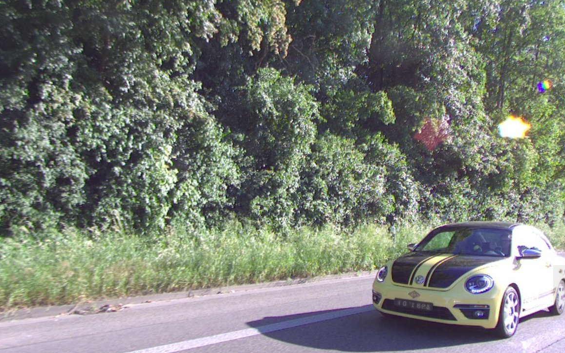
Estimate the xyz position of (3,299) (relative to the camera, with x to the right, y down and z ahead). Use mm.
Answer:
(-4225, 1790, 6798)

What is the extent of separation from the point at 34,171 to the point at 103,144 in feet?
5.50

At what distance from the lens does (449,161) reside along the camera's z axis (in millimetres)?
27388

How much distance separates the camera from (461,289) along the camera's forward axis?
6542 millimetres

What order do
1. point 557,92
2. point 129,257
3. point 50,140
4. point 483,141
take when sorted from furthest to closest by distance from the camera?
point 557,92
point 483,141
point 50,140
point 129,257

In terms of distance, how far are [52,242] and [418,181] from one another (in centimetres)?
1550

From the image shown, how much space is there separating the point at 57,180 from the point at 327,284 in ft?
22.6

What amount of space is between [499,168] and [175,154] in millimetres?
21293

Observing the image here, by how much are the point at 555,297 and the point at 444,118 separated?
1737 cm

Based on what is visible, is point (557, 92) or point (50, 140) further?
point (557, 92)

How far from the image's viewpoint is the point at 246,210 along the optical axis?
1531 cm

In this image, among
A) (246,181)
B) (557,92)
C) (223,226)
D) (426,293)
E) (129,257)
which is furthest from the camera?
(557,92)

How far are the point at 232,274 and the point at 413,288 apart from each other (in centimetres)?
430

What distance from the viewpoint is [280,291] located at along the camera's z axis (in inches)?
384

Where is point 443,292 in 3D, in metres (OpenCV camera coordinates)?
(2.07, 1.47, 6.57)

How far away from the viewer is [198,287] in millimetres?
9499

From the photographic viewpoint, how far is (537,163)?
1151 inches

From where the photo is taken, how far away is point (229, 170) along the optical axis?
1445cm

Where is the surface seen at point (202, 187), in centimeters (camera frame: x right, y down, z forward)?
(-229, 29, 1375)

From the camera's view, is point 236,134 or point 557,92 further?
point 557,92

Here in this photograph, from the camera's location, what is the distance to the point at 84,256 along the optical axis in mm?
8569

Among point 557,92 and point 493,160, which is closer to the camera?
point 493,160

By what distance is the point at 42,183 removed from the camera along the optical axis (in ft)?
34.1
